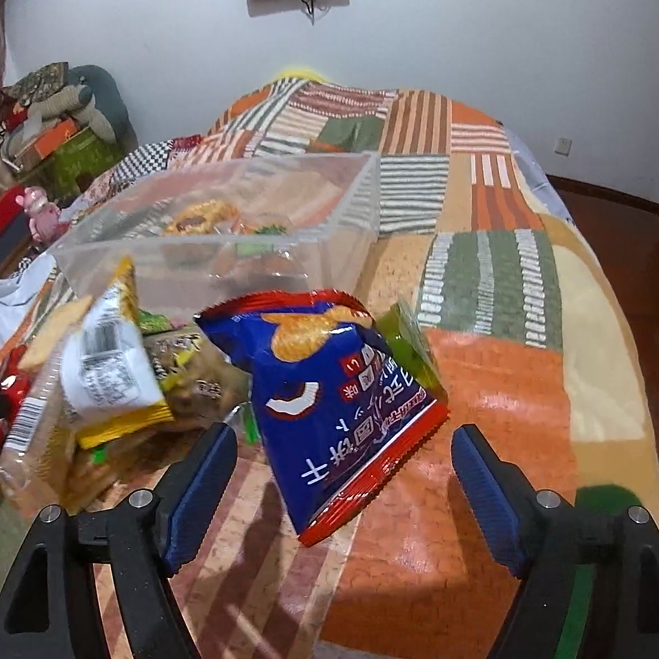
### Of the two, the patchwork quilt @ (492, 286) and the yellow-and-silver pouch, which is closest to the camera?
yellow-and-silver pouch

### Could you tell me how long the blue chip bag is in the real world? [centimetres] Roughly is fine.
9

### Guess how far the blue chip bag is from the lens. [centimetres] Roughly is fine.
12

